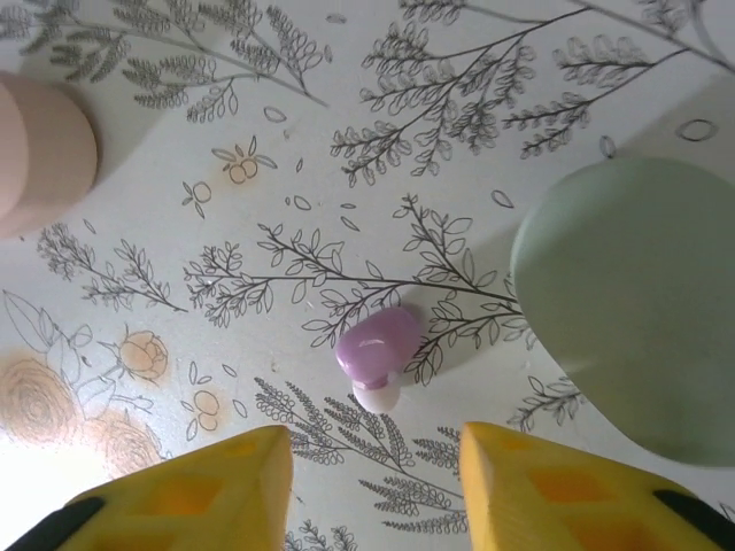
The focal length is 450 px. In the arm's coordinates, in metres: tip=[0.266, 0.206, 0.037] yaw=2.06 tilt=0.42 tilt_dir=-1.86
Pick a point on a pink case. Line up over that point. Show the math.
Pink case: pixel (41, 148)
Spot straight below the gripper: (403, 399)
Offset right in the image ≈ -0.090 m
Offset up in the image ≈ 0.066 m
Image right, in the arm's axes = (cos(yaw), sin(yaw)) = (cos(2.06), sin(2.06)) = (-0.470, 0.883)
Image up, in the arm's axes = (-sin(yaw), cos(yaw)) = (-0.883, -0.470)
Move = offset right × image right + offset up × image up = -0.090 × (-0.470, 0.883) + 0.066 × (-0.883, -0.470) = (-0.016, -0.110) m
Goal = tip + move = (0.266, 0.206) + (-0.016, -0.110) = (0.250, 0.096) m
Length of the move = √((-0.016)² + (-0.110)²) = 0.111 m
Lined up already (within 0.02 m)? 0.111 ≥ 0.02, so no
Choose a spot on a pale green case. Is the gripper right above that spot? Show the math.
Pale green case: pixel (631, 310)
Spot straight below the gripper: (403, 399)
Offset right in the image ≈ 0.046 m
Offset up in the image ≈ 0.031 m
Image right, in the arm's axes = (cos(yaw), sin(yaw)) = (cos(2.06), sin(2.06)) = (-0.470, 0.883)
Image up, in the arm's axes = (-sin(yaw), cos(yaw)) = (-0.883, -0.470)
Move = offset right × image right + offset up × image up = 0.046 × (-0.470, 0.883) + 0.031 × (-0.883, -0.470) = (-0.049, 0.026) m
Goal = tip + move = (0.266, 0.206) + (-0.049, 0.026) = (0.217, 0.232) m
Length of the move = √((-0.049)² + 0.026²) = 0.055 m
Lined up (within 0.02 m)? 0.055 ≥ 0.02, so no
